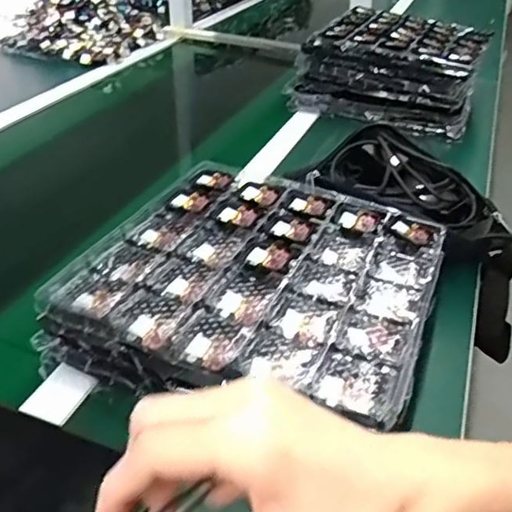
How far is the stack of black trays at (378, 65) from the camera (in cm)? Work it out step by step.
Opposite edges: (300, 50), (472, 87)
True span ≈ 32.9 cm
Apparent span = √((472 − 300)² + (87 − 50)²) = 176 px
Focal length ≈ 560 px
Depth = focal length × true span / apparent span = 560 × 32.9 / 176 = 104.7 cm
